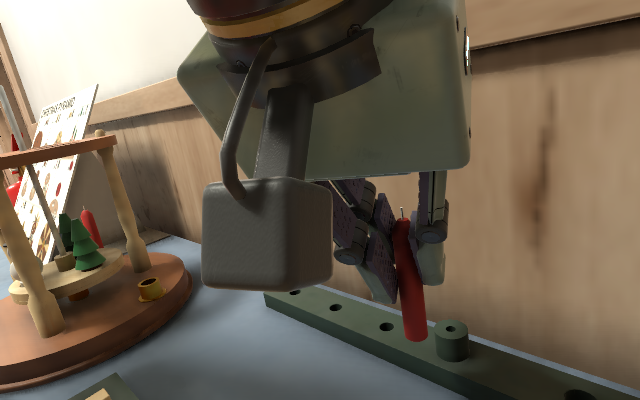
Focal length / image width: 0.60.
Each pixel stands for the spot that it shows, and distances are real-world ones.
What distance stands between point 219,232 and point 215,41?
58 millimetres

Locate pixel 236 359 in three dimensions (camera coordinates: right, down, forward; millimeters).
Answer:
(-69, 133, 323)

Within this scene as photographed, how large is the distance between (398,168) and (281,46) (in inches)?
2.18

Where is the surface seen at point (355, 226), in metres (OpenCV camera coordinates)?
(0.018, 0.013, 0.193)

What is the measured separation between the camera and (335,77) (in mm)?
98

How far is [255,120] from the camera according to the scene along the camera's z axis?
12.6 cm

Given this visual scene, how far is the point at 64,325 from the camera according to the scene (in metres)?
0.368

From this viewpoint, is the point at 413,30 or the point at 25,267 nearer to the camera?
the point at 413,30

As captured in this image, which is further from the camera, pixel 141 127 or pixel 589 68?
pixel 141 127

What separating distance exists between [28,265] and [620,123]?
0.451m

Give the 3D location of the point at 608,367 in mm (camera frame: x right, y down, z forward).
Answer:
(189, 110, 254)

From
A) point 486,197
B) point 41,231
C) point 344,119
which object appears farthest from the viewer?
point 41,231

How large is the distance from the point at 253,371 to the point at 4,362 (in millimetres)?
217

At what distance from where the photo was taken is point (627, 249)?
0.227 meters

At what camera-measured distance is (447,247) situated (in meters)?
0.313

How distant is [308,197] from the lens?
0.084 meters

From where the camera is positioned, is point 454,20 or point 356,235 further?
point 356,235

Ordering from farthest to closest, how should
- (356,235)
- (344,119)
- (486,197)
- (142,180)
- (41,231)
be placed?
(142,180), (41,231), (486,197), (356,235), (344,119)

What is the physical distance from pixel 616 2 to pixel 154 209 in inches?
29.27

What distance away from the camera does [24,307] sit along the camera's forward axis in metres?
0.432

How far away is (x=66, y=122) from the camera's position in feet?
2.207

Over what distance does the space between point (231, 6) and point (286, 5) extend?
0.51 inches

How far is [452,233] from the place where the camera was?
1.002 feet
